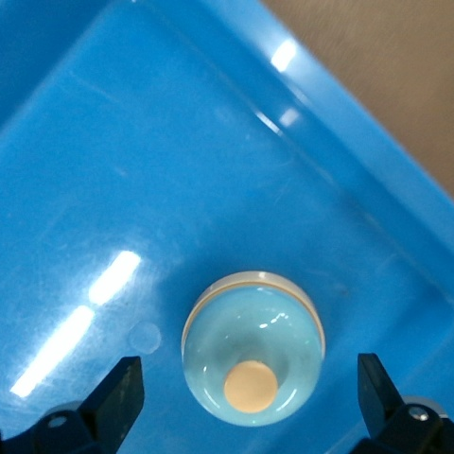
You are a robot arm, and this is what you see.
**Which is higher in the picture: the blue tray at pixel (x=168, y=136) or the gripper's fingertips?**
the blue tray at pixel (x=168, y=136)

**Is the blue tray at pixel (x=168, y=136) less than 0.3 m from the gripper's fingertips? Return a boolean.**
true

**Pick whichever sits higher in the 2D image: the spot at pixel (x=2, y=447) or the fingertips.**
the fingertips

